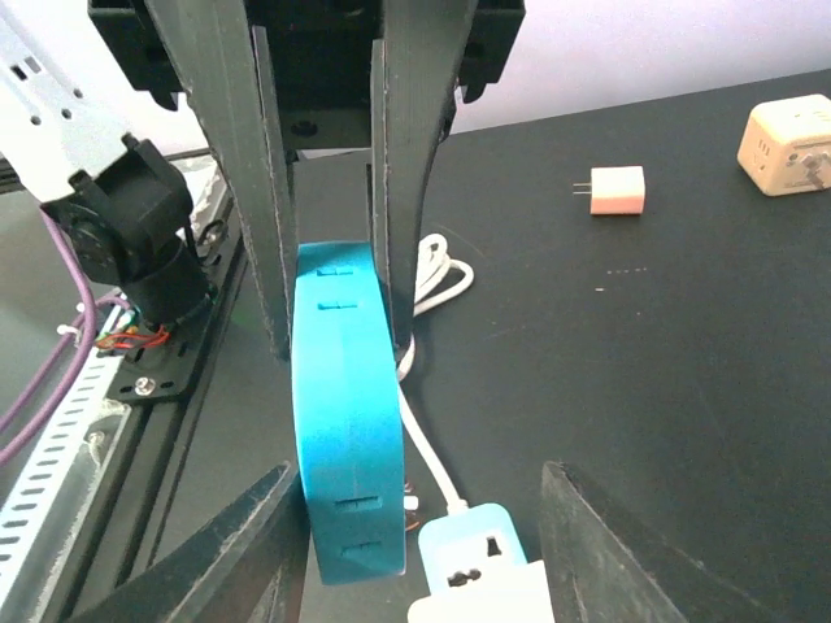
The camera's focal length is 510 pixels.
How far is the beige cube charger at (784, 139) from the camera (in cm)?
40.1
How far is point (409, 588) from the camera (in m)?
0.27
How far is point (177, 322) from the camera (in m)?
0.43
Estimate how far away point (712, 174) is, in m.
0.45
